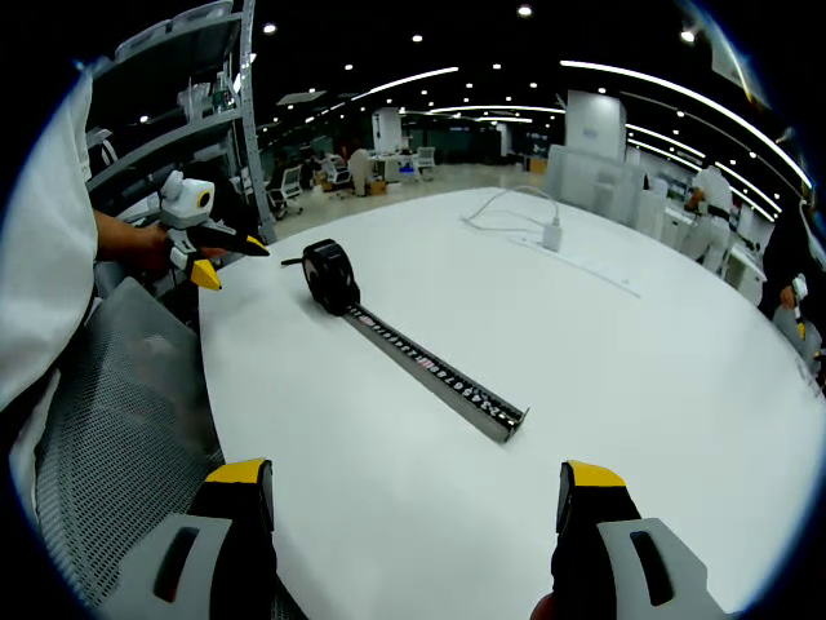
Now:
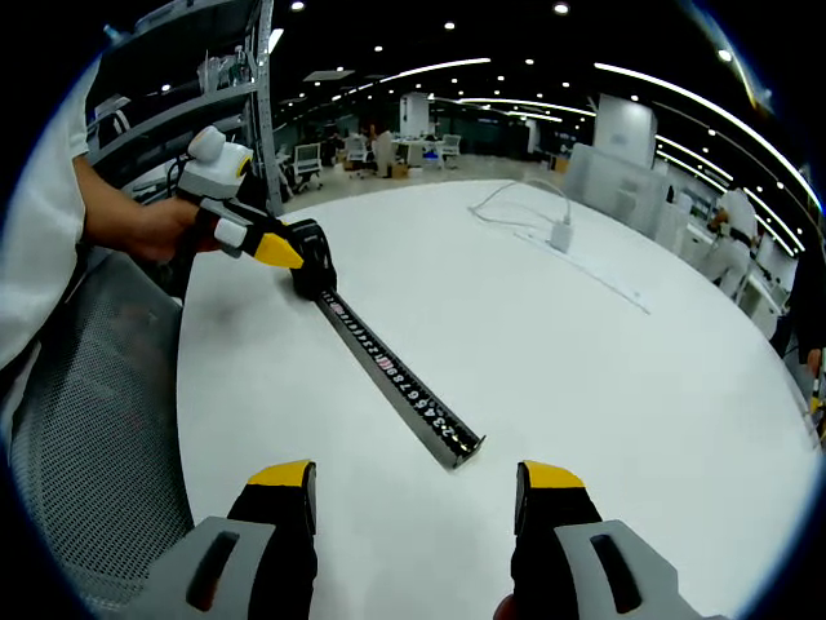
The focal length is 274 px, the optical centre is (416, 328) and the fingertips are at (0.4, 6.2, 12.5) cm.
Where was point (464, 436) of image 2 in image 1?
[509, 413]
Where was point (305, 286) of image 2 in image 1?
[332, 302]
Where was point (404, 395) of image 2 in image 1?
[451, 388]
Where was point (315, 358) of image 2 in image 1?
[354, 367]
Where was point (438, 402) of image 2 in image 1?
[481, 388]
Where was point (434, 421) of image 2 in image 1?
[481, 405]
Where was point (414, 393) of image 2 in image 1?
[459, 384]
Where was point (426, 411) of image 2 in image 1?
[472, 397]
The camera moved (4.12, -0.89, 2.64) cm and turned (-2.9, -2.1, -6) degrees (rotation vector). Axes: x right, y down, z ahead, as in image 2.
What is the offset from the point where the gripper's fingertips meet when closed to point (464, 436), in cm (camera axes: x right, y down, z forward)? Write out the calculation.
In image 1: (509, 413)
Lens distortion: too large to triangulate
Depth by eye ≈ 17.2 cm
Right of the camera ≈ 3.2 cm
Down from the camera ≈ 7.3 cm
Offset = (right, down, depth) - fingertips = (3.2, 7.3, 17.2) - (0.4, 6.2, 12.5) = (2.8, 1.1, 4.7) cm
If I closed now, would that point be between the fingertips? no
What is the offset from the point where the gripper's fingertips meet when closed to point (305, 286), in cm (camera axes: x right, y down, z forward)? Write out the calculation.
In image 1: (332, 302)
Lens distortion: too large to triangulate
Depth by eye ≈ 30.0 cm
Right of the camera ≈ -13.0 cm
Down from the camera ≈ -5.0 cm
Offset = (right, down, depth) - fingertips = (-13.0, -5.0, 30.0) - (0.4, 6.2, 12.5) = (-13.4, -11.2, 17.5) cm
If I closed now, would that point be between the fingertips? no
